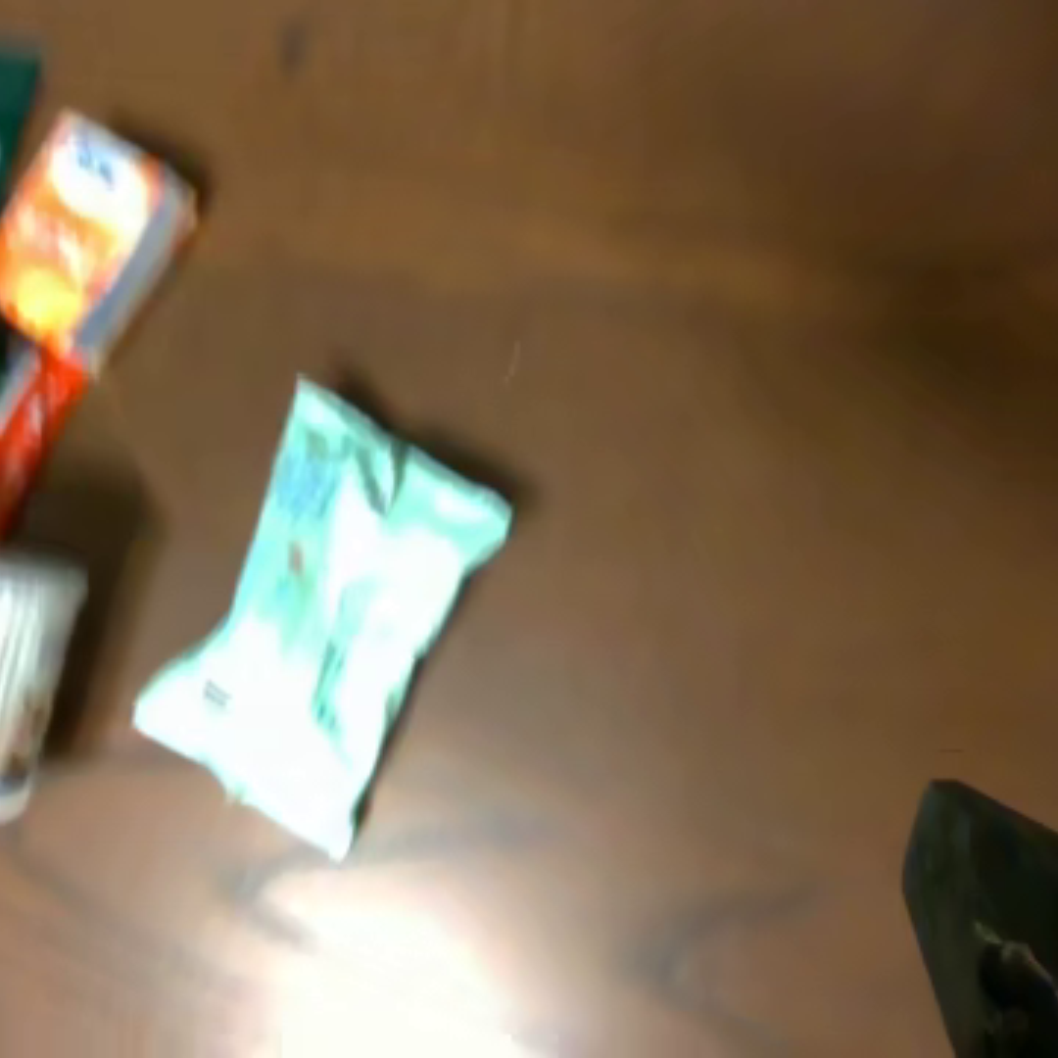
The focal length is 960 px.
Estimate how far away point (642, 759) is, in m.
0.30
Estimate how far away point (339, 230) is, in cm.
34.7
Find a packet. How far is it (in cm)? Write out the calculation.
Pixel: (277, 703)
Edges: (232, 795), (409, 447)
Size in pixels = sqrt((409 - 232)^2 + (795 - 447)^2) = 390 px
Actual size: about 13.4 cm
Distance = focal length * actual size / size in pixels = 960 * 13.4 / 390 = 33.0 cm
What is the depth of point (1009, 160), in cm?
29.6
